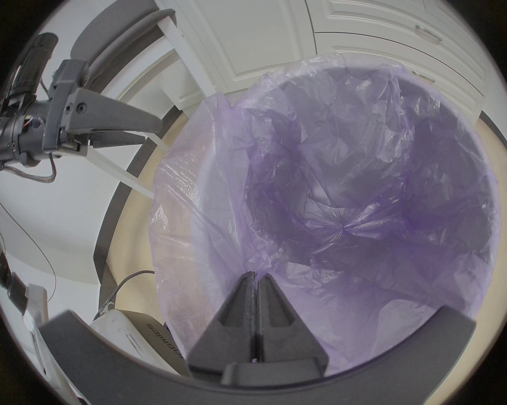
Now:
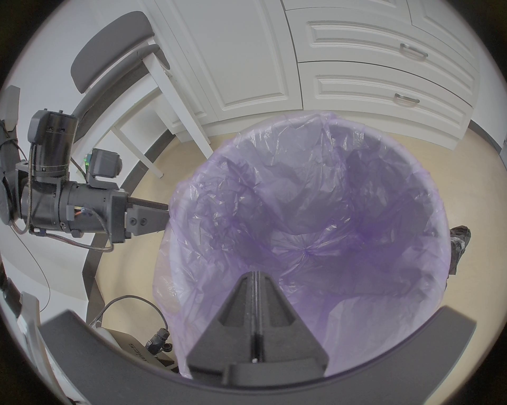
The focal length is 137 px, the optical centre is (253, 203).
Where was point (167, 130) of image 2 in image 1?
[174, 106]
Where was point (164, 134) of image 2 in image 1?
[171, 110]
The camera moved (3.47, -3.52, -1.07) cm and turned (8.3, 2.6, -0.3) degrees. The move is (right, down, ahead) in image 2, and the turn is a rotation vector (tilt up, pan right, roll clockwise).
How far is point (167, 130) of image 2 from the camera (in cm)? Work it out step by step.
Same point in image 1: (174, 106)
Lens distortion: too large to triangulate
Estimated depth ≈ 90.1 cm
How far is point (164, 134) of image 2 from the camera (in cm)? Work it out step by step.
Same point in image 1: (171, 110)
Lens distortion: too large to triangulate
Estimated depth ≈ 88.5 cm
